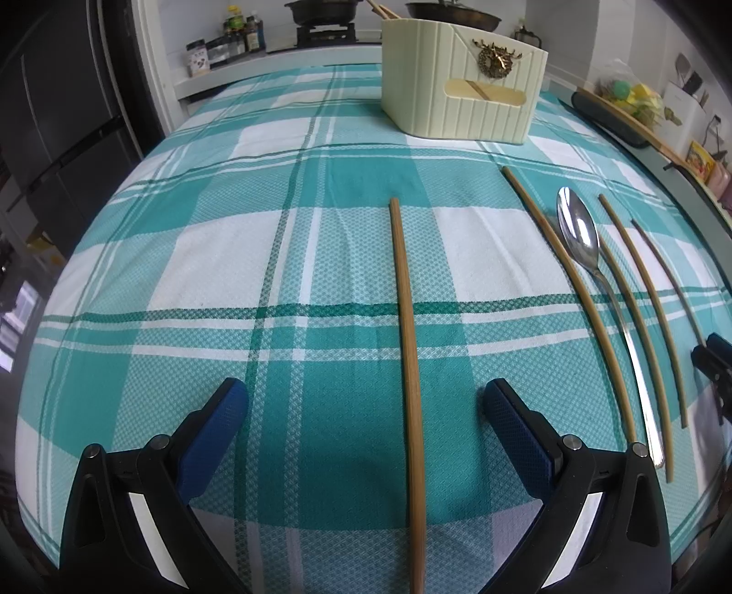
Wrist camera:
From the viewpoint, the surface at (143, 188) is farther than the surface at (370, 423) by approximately 11.3 centimetres.
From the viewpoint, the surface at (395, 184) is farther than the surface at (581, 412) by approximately 9.2 centimetres.
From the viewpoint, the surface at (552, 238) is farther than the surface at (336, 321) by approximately 2.6 centimetres.
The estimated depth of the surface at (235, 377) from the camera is 11.1 centimetres.
